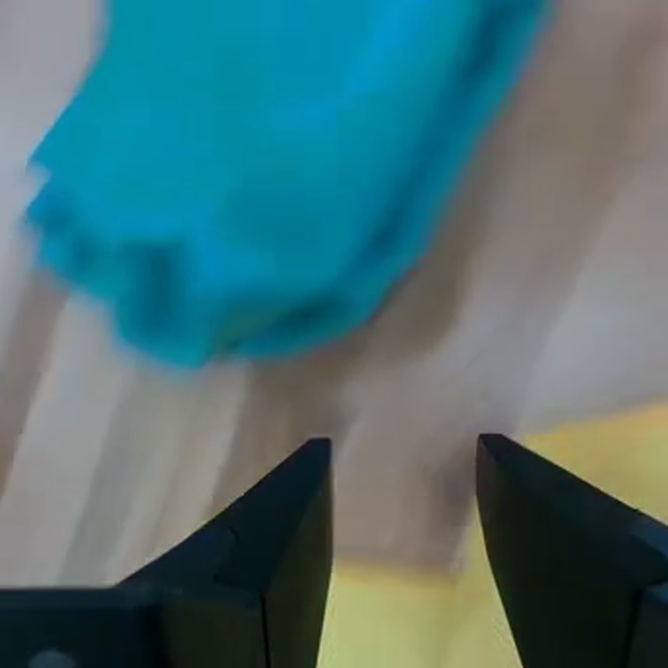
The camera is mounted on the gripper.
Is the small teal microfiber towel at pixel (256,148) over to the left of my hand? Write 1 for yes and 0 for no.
1

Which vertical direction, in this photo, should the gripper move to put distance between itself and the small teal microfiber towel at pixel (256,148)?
down

